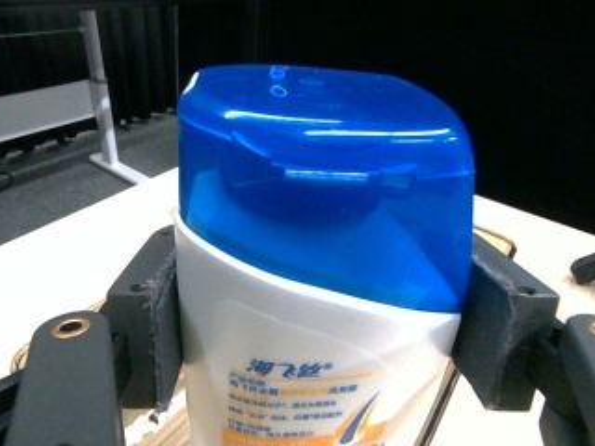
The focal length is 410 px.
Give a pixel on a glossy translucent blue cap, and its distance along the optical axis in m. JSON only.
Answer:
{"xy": [326, 175], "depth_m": 0.057}

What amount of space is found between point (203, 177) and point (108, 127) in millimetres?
1777

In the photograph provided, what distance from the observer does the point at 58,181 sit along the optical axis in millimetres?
1614

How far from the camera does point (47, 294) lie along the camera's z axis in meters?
0.29

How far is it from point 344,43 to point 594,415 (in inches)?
48.34

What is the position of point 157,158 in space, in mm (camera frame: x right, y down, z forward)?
(-661, -302, 1867)

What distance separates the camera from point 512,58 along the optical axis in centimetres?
83.6

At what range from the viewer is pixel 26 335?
26.2 cm

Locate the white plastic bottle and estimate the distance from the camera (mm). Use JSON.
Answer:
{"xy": [290, 370], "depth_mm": 68}

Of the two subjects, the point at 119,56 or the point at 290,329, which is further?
the point at 119,56

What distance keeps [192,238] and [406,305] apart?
0.123 ft

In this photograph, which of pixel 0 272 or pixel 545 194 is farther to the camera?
pixel 545 194

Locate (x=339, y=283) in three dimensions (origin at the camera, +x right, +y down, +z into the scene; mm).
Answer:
(6, 9, 64)

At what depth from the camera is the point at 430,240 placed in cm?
6.6

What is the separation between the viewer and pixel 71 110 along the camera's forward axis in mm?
1507

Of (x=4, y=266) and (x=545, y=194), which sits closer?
(x=4, y=266)

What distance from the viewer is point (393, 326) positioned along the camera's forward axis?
67 mm

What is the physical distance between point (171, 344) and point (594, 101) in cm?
91.1

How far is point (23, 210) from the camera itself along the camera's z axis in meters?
1.42
